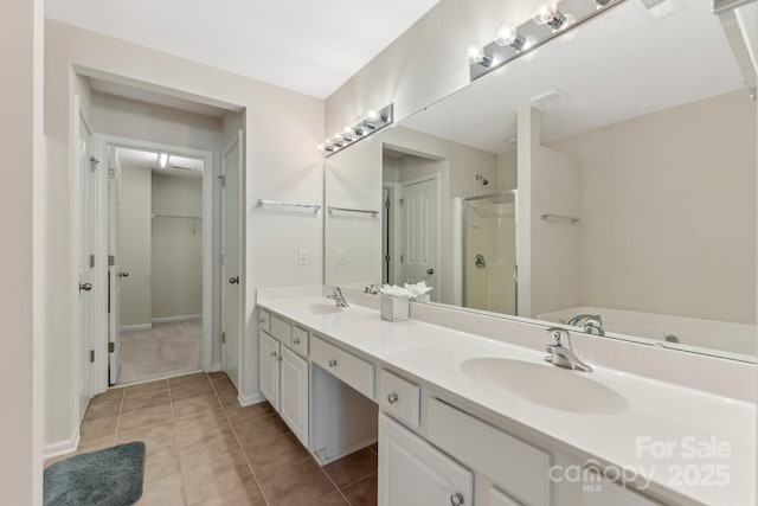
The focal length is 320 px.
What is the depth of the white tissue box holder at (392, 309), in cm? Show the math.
Endpoints: (379, 308), (409, 308)
Actual span ≈ 15.9 cm
Apparent span = 409 - 379 = 30 px
Distance = focal length × actual span / apparent span = 320 × 15.9 / 30 = 169.6 cm
